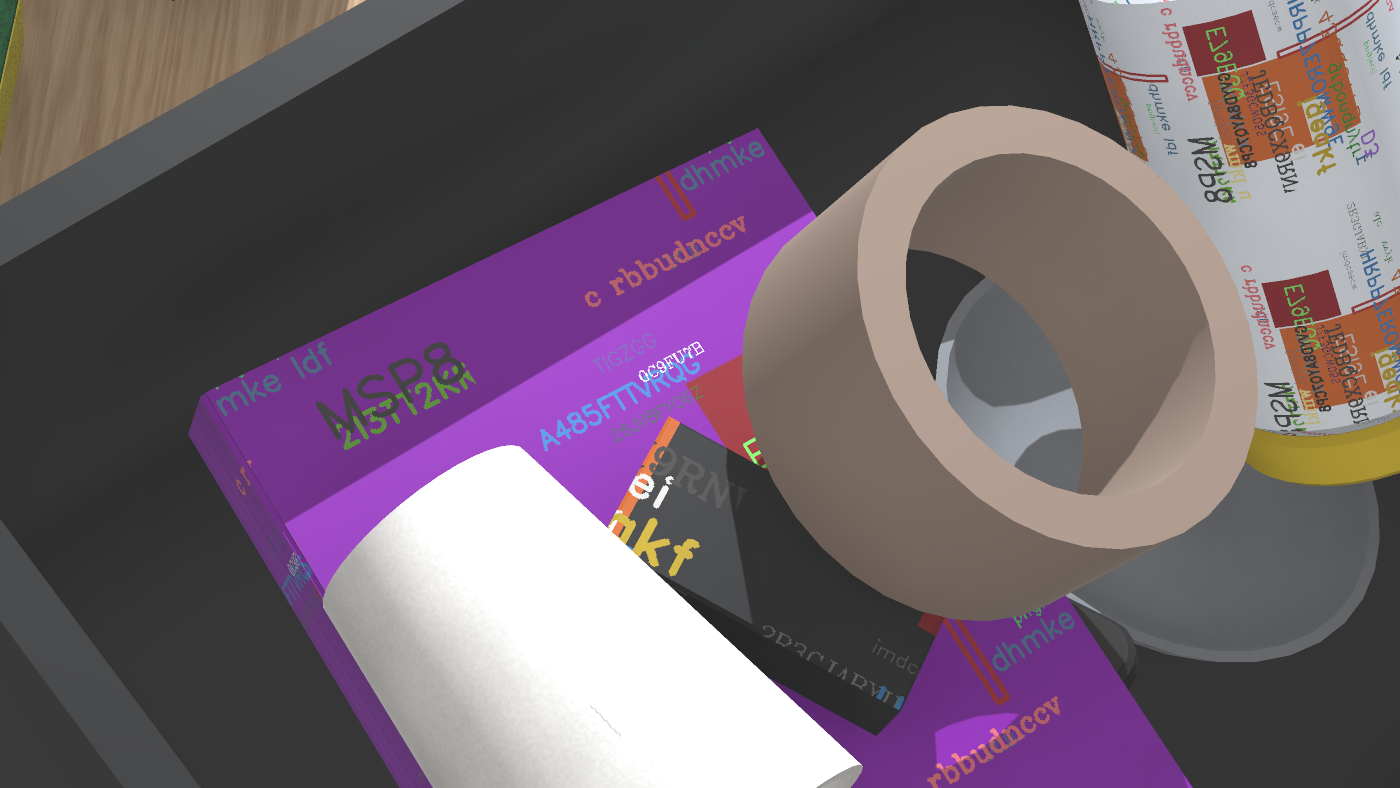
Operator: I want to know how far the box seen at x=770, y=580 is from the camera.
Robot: ~0.534 m
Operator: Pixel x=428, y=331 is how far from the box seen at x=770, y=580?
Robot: ~0.094 m
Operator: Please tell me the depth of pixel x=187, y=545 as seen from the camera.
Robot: ~0.635 m
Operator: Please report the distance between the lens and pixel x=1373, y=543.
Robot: ~0.652 m
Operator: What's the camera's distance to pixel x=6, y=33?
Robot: ~0.641 m
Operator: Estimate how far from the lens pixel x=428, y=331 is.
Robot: ~0.558 m
